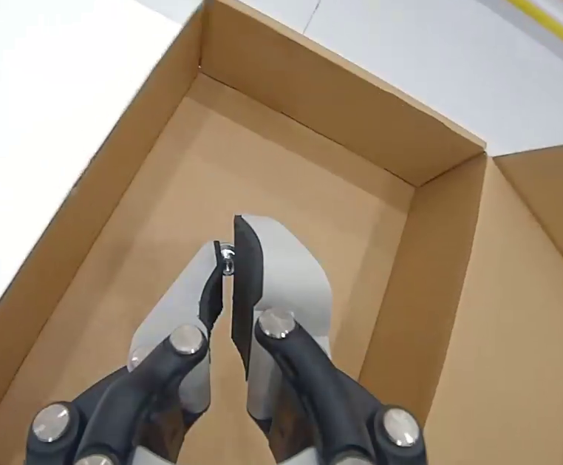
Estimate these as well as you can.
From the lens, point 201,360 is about 0.081 metres away.
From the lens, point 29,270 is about 0.156 metres away.
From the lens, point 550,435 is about 0.283 metres away.
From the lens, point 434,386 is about 0.205 metres away.
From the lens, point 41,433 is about 0.063 metres away.
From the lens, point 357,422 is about 0.070 metres away.
